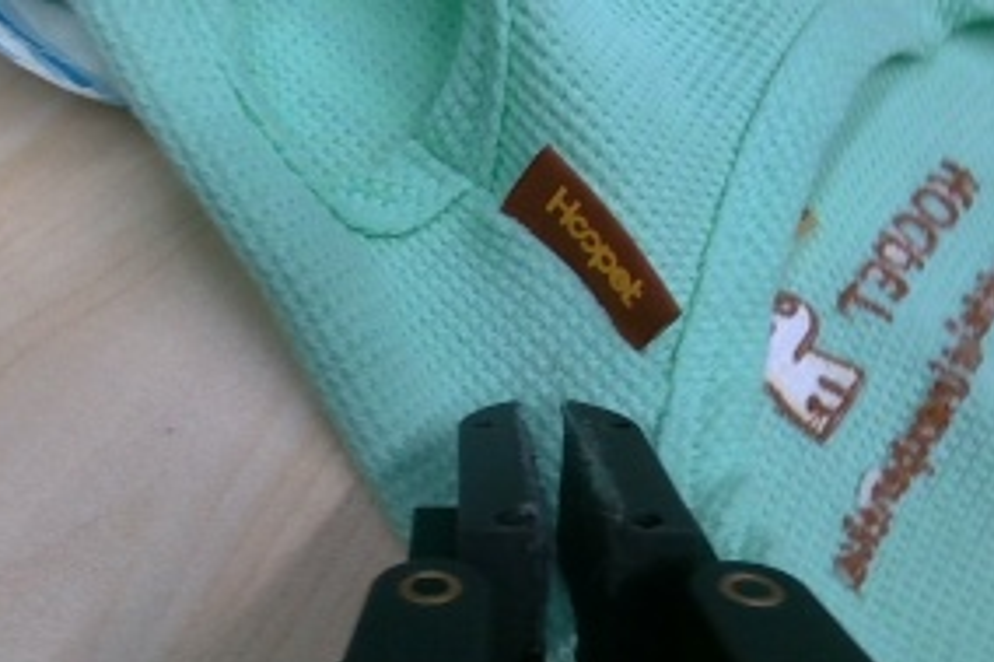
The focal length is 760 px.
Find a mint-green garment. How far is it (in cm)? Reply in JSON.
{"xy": [904, 180], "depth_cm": 12.7}
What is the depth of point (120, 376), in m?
0.112
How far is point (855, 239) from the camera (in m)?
0.117
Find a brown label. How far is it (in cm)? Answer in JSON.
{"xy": [554, 204], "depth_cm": 10.1}
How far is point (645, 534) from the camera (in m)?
0.073
